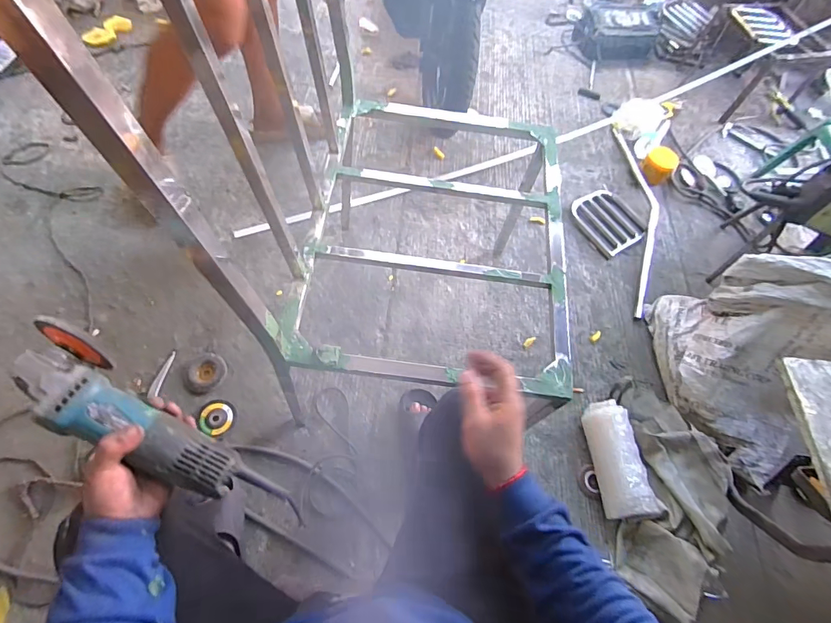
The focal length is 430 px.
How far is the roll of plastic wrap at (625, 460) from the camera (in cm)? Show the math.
Endpoints: (603, 400), (637, 519)
Real span ≈ 31.7 cm
Span in the image = sqrt((637 - 603)^2 + (519 - 400)^2) = 124 px
Depth = focal length * real span / span in the image = 430 * 31.7 / 124 = 109.9 cm
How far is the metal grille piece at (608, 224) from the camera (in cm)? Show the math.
Endpoints: (584, 195), (630, 247)
Real span ≈ 25.0 cm
Span in the image = sqrt((630 - 584)^2 + (247 - 195)^2) = 69 px
Depth = focal length * real span / span in the image = 430 * 25.0 / 69 = 155.8 cm
